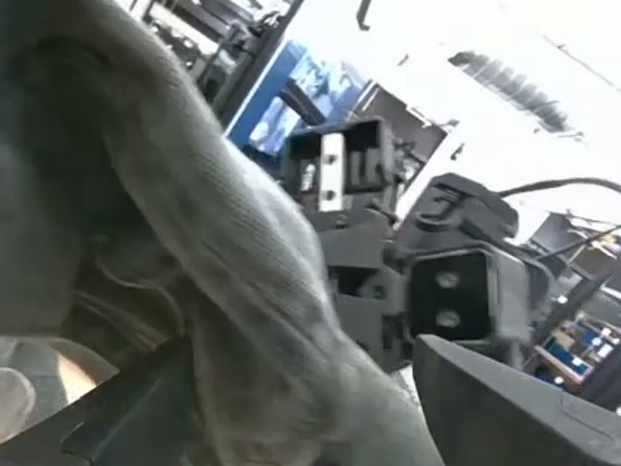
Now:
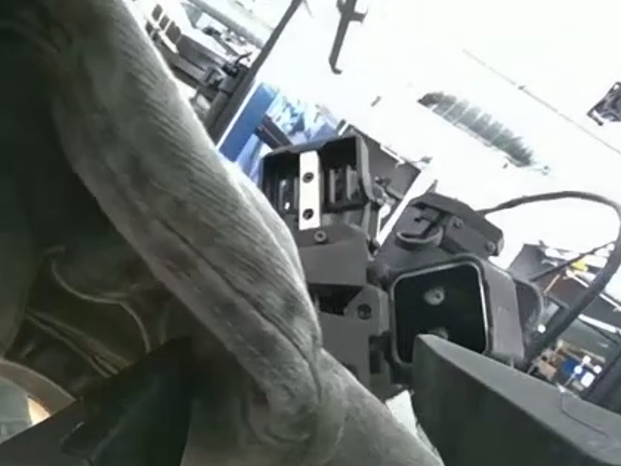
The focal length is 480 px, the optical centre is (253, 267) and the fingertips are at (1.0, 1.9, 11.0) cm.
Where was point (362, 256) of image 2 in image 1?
[380, 239]
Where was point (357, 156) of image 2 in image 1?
[379, 141]
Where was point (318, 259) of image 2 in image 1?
[338, 243]
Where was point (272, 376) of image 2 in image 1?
[296, 372]
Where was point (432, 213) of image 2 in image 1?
[452, 194]
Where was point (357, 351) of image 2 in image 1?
[370, 330]
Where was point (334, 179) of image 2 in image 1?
[356, 162]
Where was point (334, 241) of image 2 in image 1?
[354, 225]
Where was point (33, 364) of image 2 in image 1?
[79, 339]
